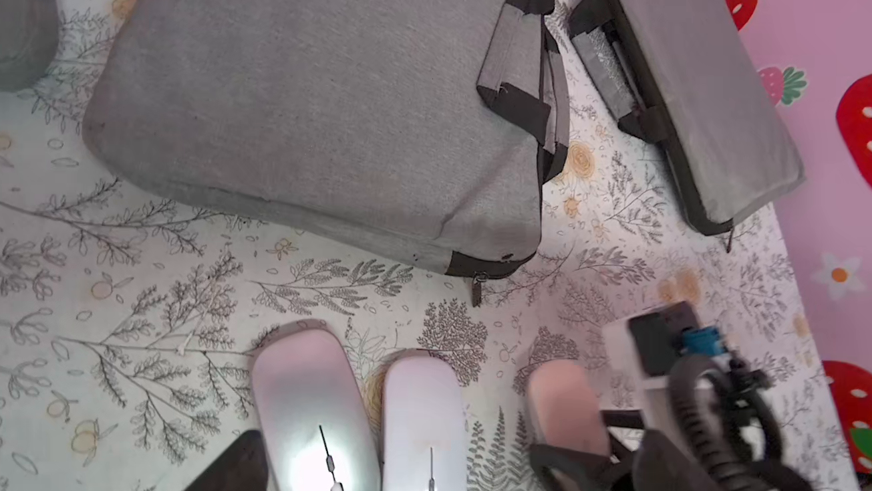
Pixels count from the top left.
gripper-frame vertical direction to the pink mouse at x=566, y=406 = down
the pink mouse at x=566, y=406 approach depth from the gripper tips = 6.4 inches
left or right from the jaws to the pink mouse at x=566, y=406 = right
